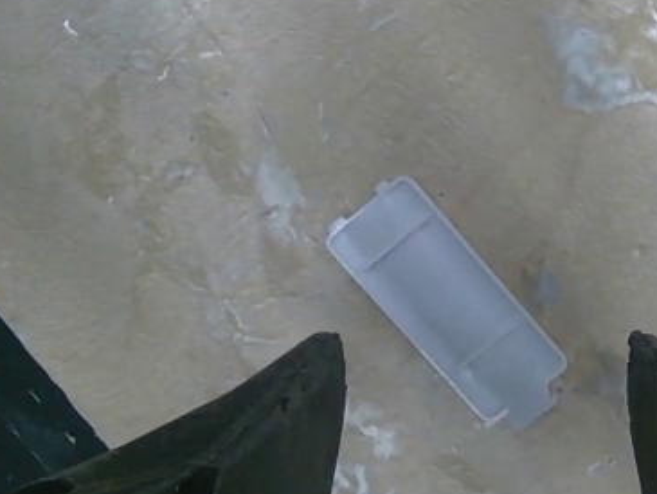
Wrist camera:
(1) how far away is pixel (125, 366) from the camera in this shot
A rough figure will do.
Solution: Approximately 19cm.
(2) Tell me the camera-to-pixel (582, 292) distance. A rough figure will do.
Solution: I'd say 16cm.
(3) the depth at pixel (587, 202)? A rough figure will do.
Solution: Estimated at 16cm.
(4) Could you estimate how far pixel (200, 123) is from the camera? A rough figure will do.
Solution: It's 17cm away.
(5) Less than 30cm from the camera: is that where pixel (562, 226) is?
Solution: yes
